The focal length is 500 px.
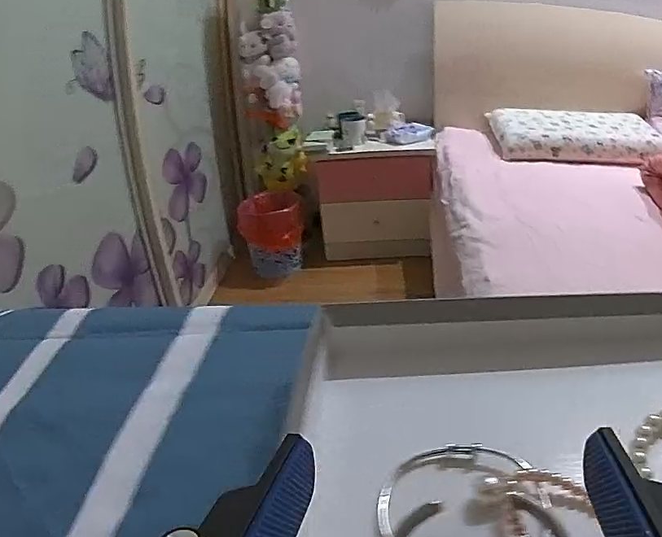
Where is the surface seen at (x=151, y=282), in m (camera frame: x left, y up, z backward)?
(0.573, -0.035, -1.520)

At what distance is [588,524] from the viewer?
16.2cm

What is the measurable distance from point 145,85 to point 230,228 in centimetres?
83.8

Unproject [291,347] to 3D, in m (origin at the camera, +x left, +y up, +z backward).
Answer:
(0.025, -0.047, -0.305)

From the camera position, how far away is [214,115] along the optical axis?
1957 mm

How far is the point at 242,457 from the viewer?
227 mm

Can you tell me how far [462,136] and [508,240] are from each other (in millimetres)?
926

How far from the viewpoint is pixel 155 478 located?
0.723 ft

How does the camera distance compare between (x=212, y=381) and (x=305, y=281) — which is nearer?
(x=212, y=381)

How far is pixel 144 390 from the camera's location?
0.931 ft

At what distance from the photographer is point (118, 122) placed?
51.59 inches

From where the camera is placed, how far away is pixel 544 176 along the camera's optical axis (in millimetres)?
1444

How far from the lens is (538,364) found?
0.837 feet

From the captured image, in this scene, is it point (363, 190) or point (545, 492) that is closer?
point (545, 492)

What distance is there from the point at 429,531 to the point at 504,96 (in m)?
1.998

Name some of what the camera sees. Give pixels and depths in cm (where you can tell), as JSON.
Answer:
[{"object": "silver hoop", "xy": [388, 499]}, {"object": "shallow white tray", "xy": [566, 316], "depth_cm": 25.8}, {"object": "pink bed", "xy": [574, 223], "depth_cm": 113.6}]

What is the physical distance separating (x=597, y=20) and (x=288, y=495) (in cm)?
219.5

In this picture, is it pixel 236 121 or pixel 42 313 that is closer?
pixel 42 313
